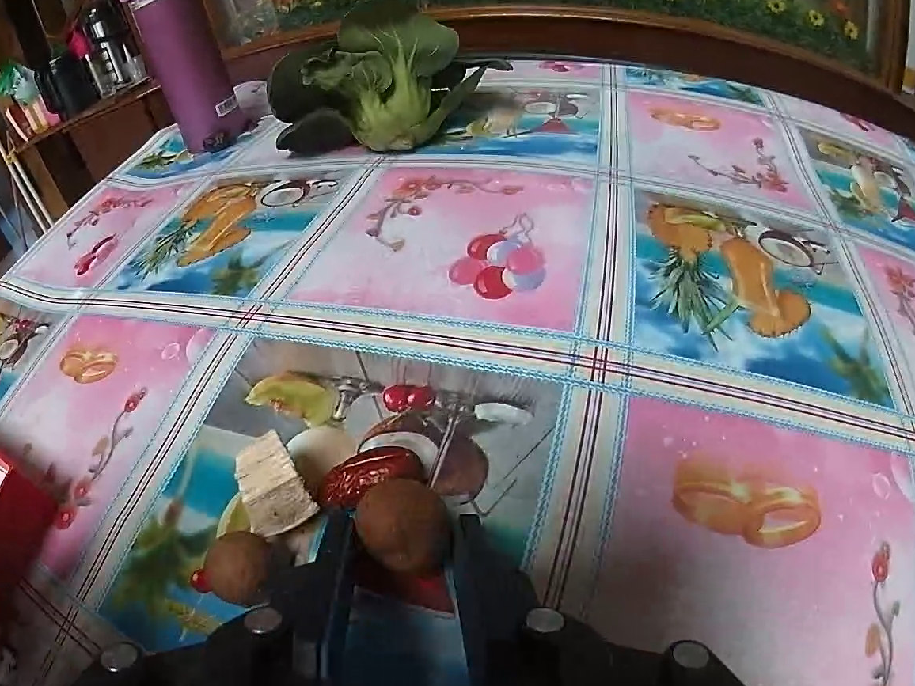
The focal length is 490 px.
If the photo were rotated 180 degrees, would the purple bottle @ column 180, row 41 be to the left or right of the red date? right
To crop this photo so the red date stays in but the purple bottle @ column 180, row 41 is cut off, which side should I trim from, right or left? left
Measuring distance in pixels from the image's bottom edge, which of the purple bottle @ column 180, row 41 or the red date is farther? the purple bottle
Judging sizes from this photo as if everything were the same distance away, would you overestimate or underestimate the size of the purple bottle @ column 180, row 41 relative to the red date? underestimate
